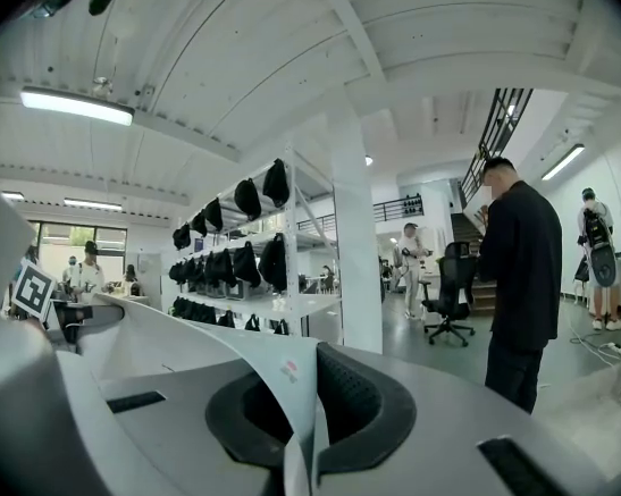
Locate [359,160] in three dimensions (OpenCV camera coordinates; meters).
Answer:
(0.351, -0.647, 1.167)

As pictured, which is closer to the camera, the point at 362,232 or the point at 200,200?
the point at 362,232

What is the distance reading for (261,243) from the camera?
0.966 metres

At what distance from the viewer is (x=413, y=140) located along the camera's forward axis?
16.338 feet

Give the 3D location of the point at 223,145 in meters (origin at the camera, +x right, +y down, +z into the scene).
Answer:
(-1.101, -1.283, 1.888)

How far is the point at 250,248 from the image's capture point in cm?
94.1

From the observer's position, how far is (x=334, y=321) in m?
2.977

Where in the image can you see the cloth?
(259, 366)

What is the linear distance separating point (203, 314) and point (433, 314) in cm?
293.3

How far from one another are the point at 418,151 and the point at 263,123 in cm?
588.4

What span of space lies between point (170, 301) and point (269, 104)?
470.7 centimetres

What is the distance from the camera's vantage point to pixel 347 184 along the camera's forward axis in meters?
1.176

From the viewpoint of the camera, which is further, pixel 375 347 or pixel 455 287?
pixel 455 287

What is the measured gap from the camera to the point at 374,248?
1.127 metres

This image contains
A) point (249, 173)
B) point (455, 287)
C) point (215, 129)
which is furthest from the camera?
point (249, 173)

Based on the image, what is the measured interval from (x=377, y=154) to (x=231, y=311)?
671.4 cm

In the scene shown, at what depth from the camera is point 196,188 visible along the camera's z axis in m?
2.786

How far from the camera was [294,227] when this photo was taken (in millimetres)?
817
